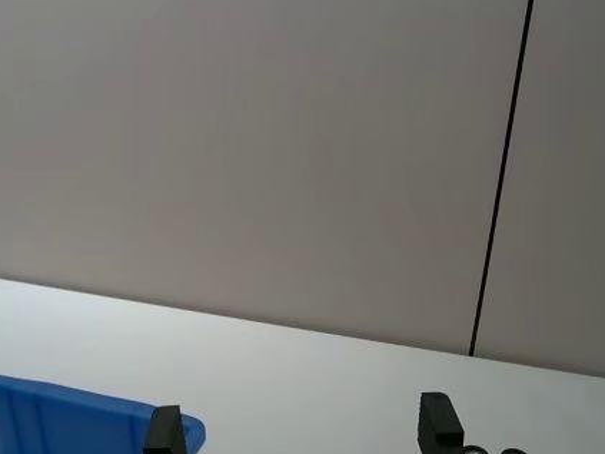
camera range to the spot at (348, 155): 552 mm
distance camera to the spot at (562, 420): 475 mm
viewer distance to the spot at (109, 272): 669 mm
